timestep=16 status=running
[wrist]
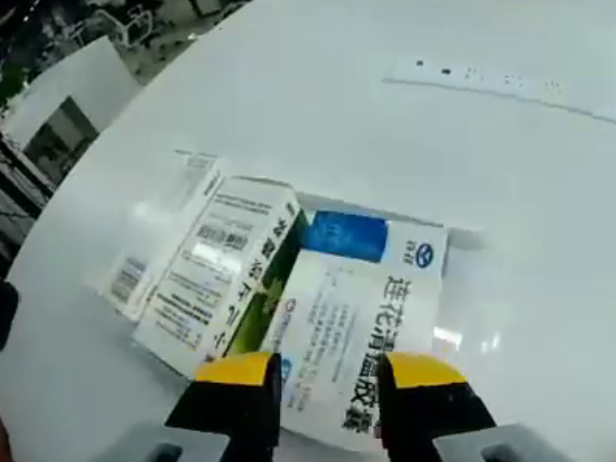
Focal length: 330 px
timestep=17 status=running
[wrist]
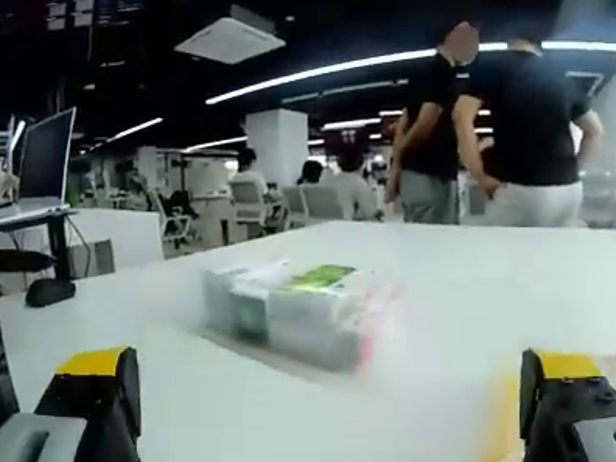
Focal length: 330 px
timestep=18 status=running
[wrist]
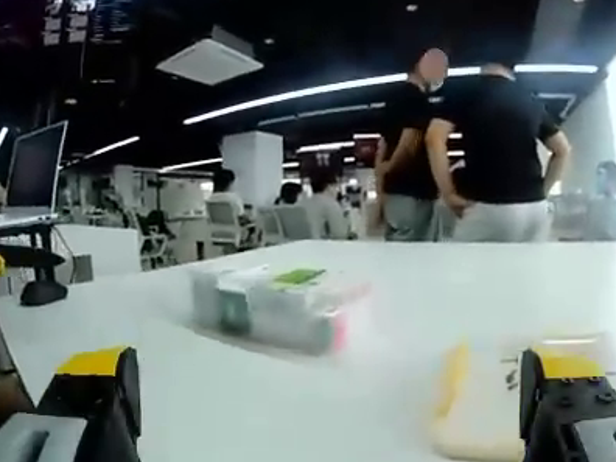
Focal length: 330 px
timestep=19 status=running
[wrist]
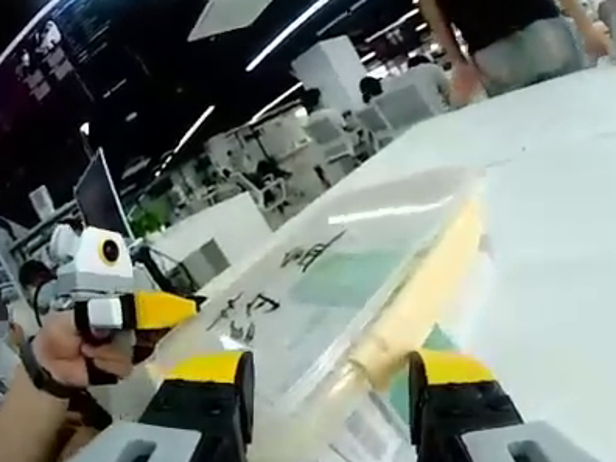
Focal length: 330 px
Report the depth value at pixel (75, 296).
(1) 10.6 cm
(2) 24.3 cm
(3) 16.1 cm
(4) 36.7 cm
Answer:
(2)
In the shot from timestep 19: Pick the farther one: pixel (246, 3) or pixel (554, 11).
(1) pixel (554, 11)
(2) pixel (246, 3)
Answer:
(2)
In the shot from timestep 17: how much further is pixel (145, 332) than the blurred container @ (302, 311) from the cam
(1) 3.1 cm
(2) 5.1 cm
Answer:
(2)
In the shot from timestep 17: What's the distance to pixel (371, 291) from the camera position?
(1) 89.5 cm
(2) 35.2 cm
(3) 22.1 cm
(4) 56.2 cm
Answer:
(2)
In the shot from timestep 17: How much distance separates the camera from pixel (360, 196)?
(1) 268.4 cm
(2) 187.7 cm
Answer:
(1)
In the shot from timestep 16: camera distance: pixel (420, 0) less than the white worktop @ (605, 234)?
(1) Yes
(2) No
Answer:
(2)
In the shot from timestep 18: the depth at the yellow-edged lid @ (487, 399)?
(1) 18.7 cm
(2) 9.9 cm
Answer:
(1)
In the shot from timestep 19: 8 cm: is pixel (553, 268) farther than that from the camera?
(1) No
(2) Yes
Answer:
(2)
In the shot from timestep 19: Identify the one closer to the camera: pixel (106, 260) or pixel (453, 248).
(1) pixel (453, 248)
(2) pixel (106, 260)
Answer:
(1)
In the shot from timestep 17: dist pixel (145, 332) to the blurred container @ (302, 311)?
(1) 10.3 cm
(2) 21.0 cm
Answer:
(2)
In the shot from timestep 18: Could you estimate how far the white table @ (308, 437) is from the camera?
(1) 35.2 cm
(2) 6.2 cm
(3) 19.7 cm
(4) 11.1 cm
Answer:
(3)
